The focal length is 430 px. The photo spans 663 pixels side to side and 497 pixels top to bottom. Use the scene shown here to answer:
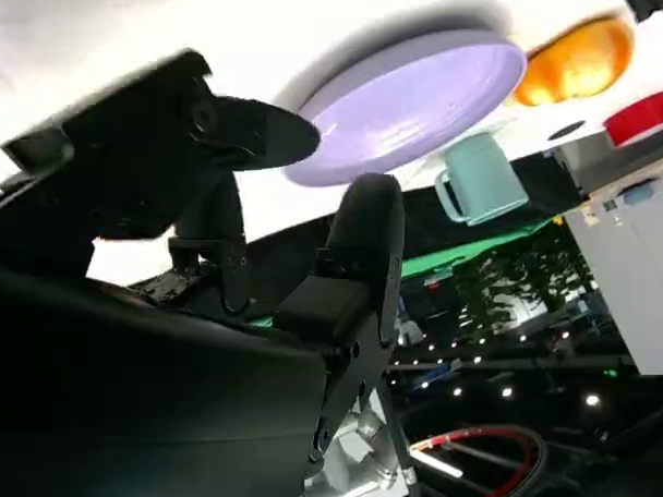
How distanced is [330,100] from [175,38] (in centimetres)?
9.2

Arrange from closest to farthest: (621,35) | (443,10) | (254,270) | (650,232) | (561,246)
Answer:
1. (443,10)
2. (621,35)
3. (254,270)
4. (650,232)
5. (561,246)

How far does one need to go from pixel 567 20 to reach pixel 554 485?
4435 mm

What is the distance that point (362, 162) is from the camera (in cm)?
41.0

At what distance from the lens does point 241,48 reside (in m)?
0.213

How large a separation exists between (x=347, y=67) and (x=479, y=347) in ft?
15.923

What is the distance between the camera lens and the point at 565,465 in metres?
3.687

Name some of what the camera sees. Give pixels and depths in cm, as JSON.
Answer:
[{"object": "plate", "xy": [419, 97], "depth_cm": 34.7}]

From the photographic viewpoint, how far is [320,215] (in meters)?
0.596

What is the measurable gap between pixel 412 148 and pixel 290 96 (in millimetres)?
175

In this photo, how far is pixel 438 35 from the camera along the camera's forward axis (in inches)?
9.56

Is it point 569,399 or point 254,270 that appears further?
point 569,399

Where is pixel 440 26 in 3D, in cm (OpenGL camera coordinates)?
(6.7, 13.6, -26.0)

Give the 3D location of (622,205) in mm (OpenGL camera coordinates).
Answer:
(1396, 207, -2034)

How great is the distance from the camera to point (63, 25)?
6.47 inches

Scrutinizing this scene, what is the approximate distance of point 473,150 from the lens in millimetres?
509

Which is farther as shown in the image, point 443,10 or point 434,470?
point 434,470

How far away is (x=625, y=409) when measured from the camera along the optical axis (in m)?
3.788
